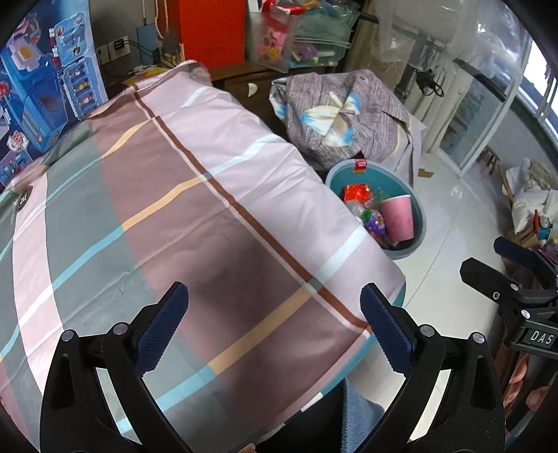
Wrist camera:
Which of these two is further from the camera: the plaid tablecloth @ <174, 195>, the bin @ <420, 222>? The bin.
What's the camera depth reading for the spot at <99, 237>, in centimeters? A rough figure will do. 22 cm.
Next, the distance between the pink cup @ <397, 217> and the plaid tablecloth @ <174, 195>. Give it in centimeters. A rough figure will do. 38 cm.
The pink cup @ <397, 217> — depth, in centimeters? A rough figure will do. 36 cm.
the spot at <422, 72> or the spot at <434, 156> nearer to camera The spot at <422, 72>.
